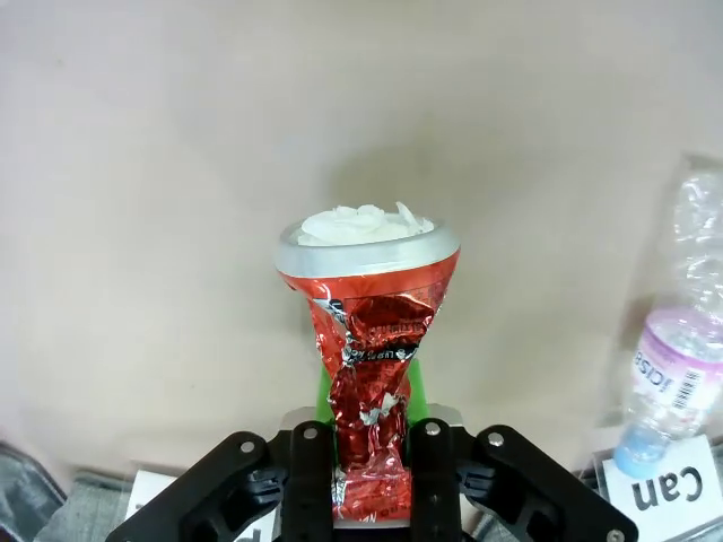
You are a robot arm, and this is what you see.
The camera's distance to the spot at pixel 376,279 comes out to 9.6 cm.
The camera's distance to the spot at pixel 87,269 comes out to 17.8 cm.
The camera's distance to the spot at pixel 125,131 comes out to 14.7 cm.
The camera's distance to the spot at pixel 113,72 comes out to 13.5 cm.
The camera's distance to the spot at pixel 288,499 comes out to 7.8 cm.
The camera's distance to the spot at pixel 426,416 comes out to 11.2 cm.
